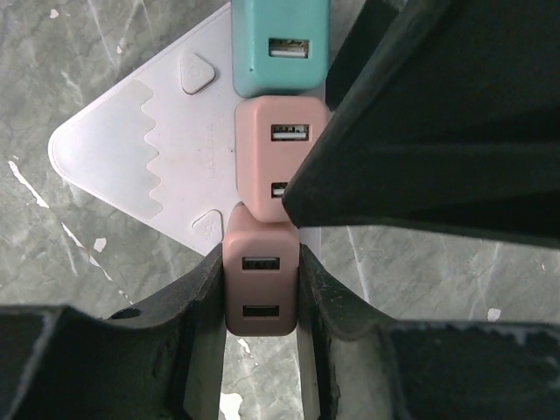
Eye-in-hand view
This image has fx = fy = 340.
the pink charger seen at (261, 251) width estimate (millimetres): 24
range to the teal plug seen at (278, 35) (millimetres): 99
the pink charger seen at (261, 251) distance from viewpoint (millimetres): 112
